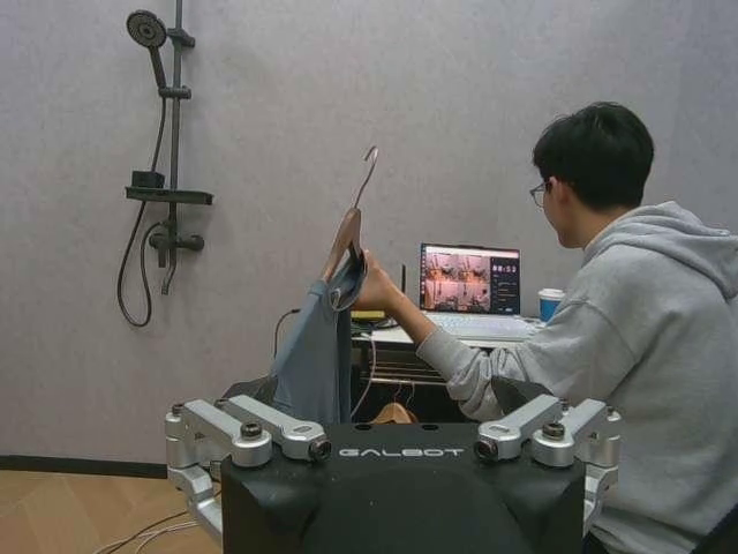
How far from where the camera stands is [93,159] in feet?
5.46

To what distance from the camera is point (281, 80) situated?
64.58 inches

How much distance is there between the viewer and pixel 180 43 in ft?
5.18

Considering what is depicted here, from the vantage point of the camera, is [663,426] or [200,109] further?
[200,109]

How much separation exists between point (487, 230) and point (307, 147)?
0.74 m

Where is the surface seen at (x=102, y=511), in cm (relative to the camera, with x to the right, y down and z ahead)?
(-91.6, 81.1, 156.4)

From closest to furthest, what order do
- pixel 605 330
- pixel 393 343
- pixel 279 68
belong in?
pixel 605 330, pixel 393 343, pixel 279 68

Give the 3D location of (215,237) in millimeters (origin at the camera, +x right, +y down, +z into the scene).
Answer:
(-561, -160, 1698)

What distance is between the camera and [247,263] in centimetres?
170.8

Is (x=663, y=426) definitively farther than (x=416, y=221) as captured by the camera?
No

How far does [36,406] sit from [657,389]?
2068mm

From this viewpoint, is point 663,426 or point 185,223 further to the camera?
point 185,223

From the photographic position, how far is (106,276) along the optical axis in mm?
1708

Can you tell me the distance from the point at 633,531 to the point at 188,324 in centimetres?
152.1

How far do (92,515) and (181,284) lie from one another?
2.776 ft

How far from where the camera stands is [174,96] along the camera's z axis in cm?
158.2

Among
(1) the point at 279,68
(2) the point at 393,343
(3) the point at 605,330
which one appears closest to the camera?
(3) the point at 605,330

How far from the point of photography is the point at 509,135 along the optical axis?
1664mm

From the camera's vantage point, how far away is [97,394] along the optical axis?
5.759 ft

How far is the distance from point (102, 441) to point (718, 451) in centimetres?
195.7

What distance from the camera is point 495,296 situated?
1.52 meters

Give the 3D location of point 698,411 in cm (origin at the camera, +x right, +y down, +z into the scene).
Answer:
(47.9, 19.0, 64.4)

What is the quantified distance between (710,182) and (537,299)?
668mm
